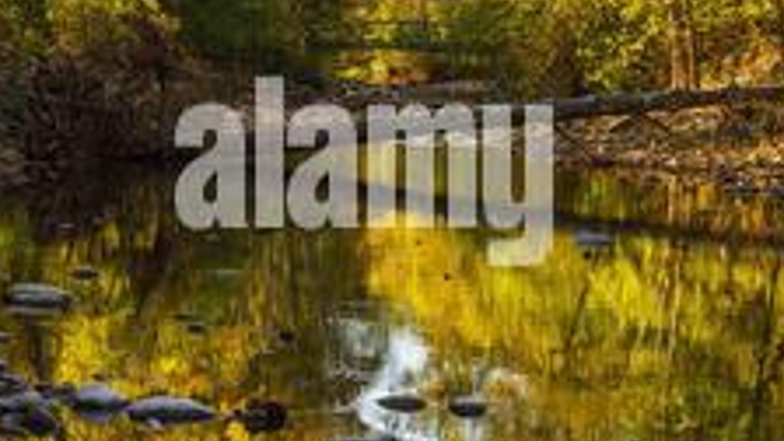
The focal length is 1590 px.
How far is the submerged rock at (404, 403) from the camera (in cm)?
815.6
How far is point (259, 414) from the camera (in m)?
7.676
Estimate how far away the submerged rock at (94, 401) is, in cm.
776.2
